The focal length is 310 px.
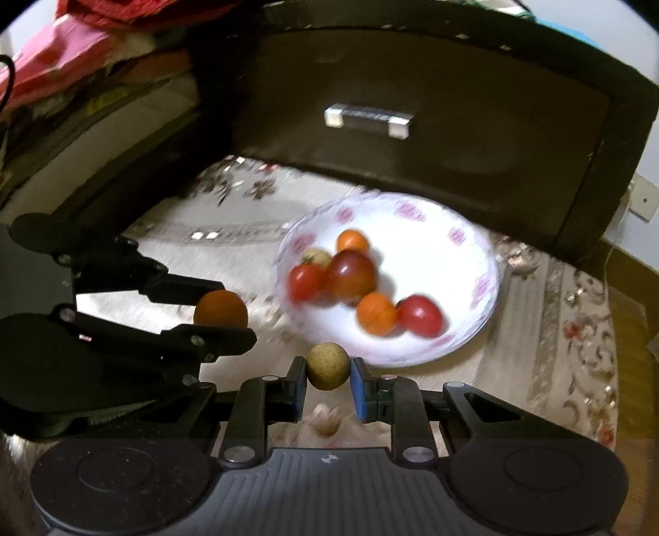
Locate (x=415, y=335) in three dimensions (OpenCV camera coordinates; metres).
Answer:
(0.058, 0.031, 0.206)

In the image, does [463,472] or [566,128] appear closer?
[463,472]

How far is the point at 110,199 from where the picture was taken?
0.996ft

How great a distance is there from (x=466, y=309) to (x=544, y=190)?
0.151 metres

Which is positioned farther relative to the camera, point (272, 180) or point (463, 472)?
point (272, 180)

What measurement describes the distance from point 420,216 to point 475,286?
3.59 inches

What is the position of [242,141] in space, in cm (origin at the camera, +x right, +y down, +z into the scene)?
(-12.7, -21.3, 38.6)

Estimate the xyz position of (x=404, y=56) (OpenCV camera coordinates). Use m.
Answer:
(0.065, -0.210, 0.208)

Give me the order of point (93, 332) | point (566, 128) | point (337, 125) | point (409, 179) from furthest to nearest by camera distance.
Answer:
point (409, 179)
point (337, 125)
point (566, 128)
point (93, 332)

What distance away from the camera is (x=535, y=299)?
0.232 meters

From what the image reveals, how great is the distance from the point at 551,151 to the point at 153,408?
0.319 m

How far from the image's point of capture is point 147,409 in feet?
0.241

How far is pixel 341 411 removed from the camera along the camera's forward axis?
0.629 ft

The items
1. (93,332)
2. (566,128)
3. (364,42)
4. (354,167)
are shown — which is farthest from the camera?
(354,167)

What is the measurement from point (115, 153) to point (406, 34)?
36.1 cm

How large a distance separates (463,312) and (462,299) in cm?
1.4

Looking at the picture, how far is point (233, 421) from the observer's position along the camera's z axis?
0.068 m

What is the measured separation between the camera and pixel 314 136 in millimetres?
327

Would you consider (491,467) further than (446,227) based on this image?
No

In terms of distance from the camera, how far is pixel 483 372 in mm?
198

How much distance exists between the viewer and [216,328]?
13.6 centimetres

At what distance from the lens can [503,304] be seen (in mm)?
232

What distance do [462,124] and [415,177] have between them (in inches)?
3.27
